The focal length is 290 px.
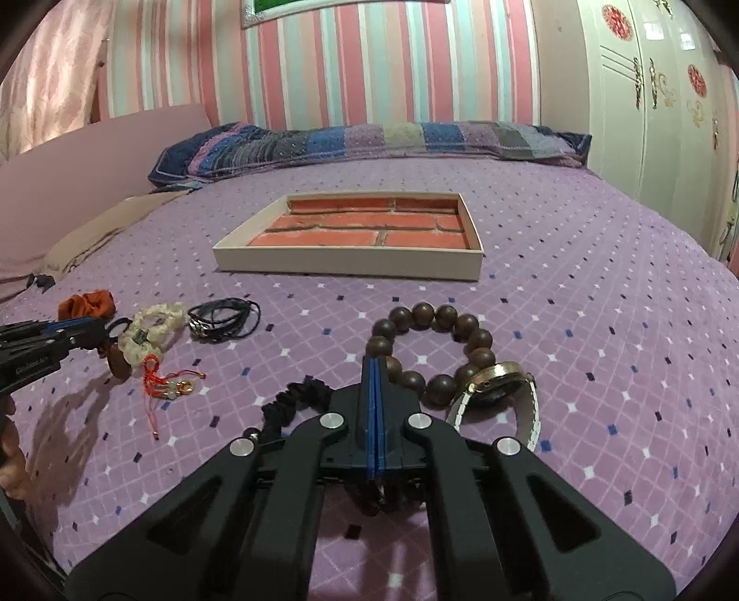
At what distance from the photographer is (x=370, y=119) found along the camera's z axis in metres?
1.53

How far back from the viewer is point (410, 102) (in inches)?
56.81

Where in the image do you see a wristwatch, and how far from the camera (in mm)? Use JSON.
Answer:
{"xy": [499, 393], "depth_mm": 152}

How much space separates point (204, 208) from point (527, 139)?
52.43 inches

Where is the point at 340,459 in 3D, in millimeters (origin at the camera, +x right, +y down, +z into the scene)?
(-8, 46, 69)

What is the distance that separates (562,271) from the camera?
0.29 m

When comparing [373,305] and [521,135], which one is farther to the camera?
[521,135]

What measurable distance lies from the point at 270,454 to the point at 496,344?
190 mm

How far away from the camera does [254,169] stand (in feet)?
3.67

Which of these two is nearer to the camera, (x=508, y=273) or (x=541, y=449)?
(x=541, y=449)

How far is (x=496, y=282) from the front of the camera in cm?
28.6

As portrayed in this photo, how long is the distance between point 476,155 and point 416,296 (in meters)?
1.01

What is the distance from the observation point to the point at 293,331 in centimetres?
23.9

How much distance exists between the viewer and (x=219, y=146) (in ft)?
4.03

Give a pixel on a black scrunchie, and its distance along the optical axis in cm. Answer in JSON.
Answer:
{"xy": [293, 401], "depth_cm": 16.1}

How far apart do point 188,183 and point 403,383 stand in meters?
1.43

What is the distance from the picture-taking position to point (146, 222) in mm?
712

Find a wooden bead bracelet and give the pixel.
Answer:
(434, 352)

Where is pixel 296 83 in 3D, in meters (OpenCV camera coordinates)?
(-0.466, -1.351, 1.425)

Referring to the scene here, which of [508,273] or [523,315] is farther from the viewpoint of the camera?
[508,273]
